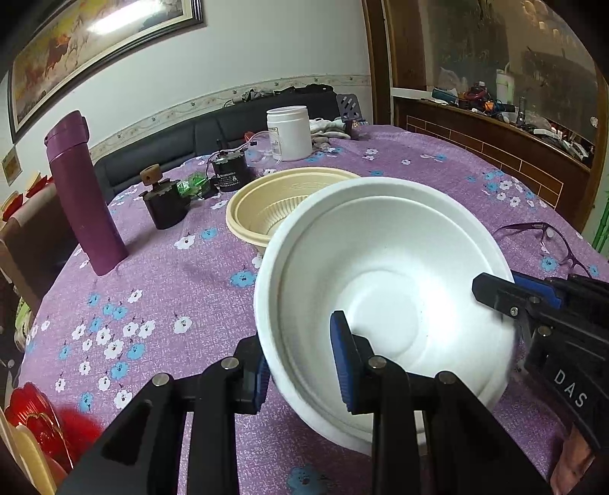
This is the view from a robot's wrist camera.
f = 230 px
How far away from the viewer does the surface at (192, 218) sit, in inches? 12.2
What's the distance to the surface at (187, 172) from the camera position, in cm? 48.4
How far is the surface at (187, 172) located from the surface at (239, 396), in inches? 21.7
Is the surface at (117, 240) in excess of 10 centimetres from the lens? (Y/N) Y
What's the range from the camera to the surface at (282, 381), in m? 0.080
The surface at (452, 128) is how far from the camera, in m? 0.826
